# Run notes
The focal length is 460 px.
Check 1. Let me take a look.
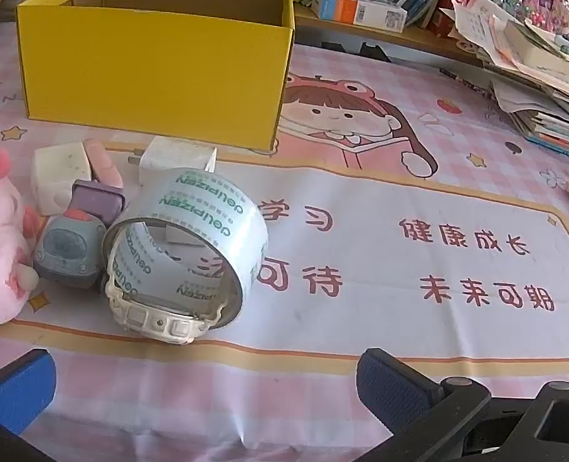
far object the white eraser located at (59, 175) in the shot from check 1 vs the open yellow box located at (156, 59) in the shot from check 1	The open yellow box.
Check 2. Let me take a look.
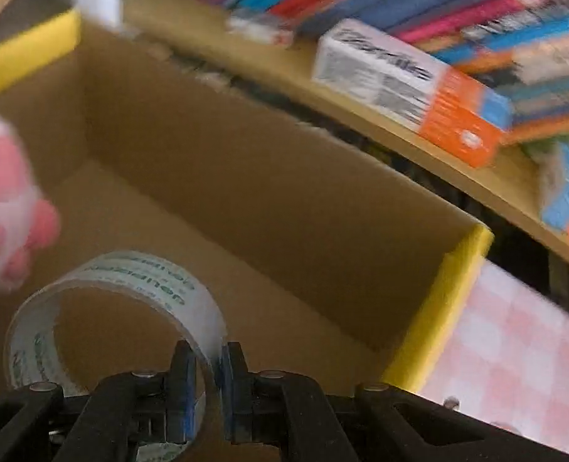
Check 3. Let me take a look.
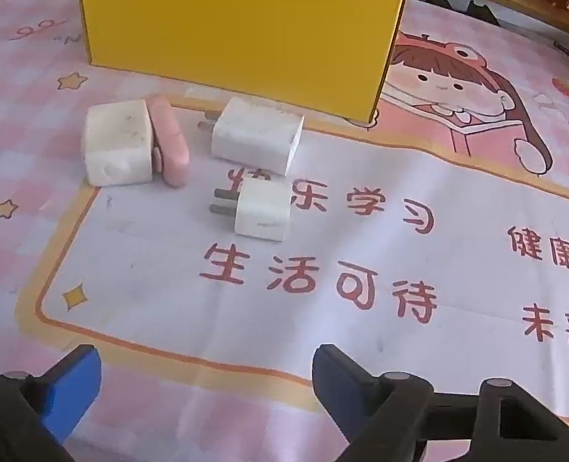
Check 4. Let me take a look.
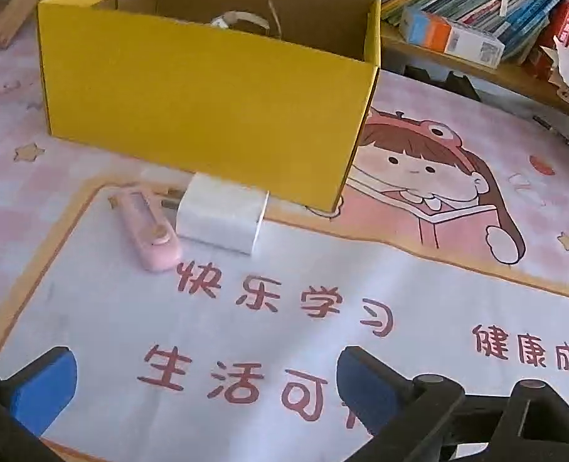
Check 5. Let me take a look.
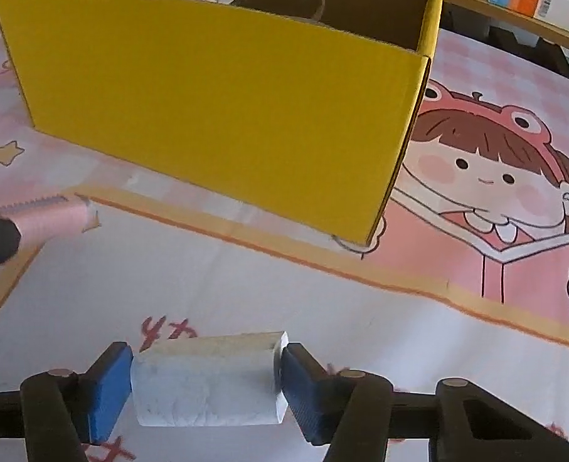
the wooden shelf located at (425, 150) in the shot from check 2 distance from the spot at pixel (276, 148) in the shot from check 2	0.16 metres.
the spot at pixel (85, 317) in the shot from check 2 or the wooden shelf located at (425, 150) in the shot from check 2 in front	The spot at pixel (85, 317) in the shot from check 2.
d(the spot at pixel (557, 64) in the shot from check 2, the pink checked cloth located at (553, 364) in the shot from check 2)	0.22 metres.
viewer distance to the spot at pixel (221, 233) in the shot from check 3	0.27 metres.
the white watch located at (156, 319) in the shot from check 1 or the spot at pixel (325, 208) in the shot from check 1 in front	The white watch located at (156, 319) in the shot from check 1.
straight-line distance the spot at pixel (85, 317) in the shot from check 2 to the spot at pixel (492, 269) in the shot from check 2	0.28 metres.
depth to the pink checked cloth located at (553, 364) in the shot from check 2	0.28 metres.
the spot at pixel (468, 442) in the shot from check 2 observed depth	0.07 metres.
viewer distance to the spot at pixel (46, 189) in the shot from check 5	0.26 metres.
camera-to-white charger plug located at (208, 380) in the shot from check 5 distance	0.13 metres.
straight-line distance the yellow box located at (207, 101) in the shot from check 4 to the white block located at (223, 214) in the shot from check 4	0.08 metres.
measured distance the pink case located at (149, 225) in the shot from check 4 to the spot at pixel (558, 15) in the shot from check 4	0.67 metres.
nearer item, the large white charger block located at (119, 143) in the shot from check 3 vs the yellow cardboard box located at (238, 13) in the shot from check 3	The large white charger block.
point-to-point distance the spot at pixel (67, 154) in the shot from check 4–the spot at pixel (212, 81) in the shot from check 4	0.14 metres.
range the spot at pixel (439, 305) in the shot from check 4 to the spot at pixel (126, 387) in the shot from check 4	0.21 metres.
